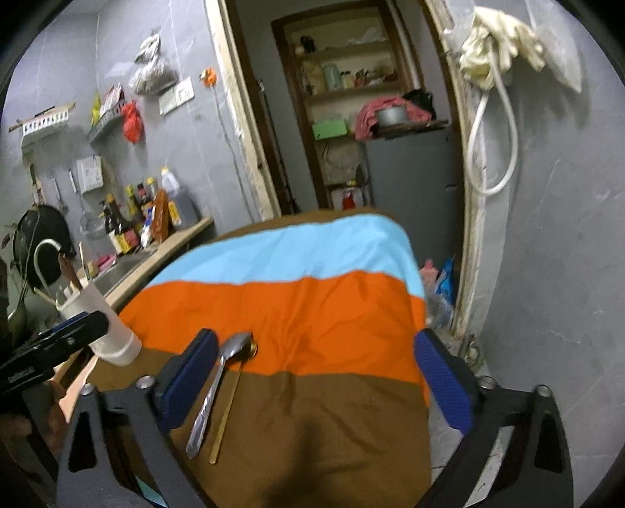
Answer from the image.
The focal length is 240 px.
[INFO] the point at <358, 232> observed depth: 40 centimeters.
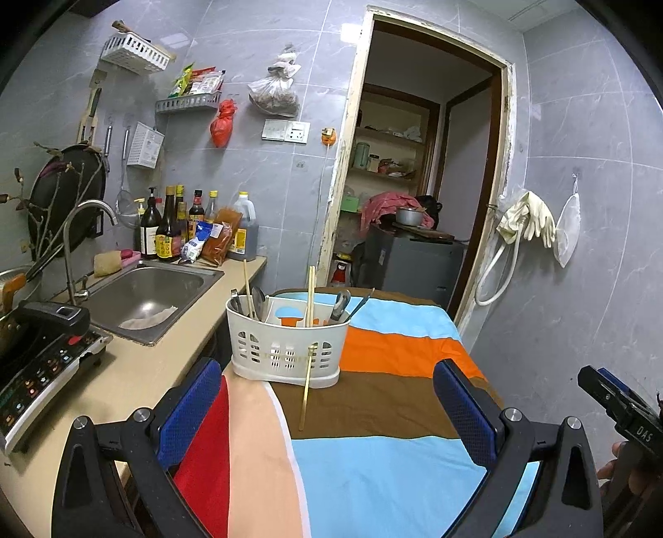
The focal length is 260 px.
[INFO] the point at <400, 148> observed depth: 205 centimeters.
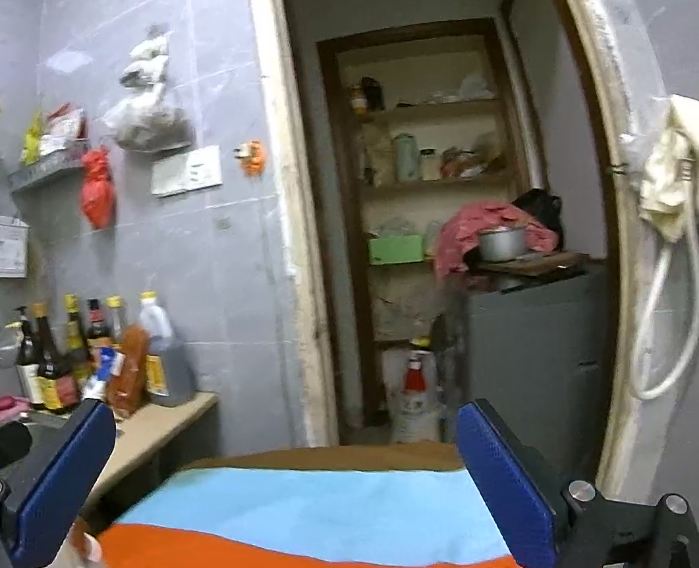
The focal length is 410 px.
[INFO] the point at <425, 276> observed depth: 205 centimeters.
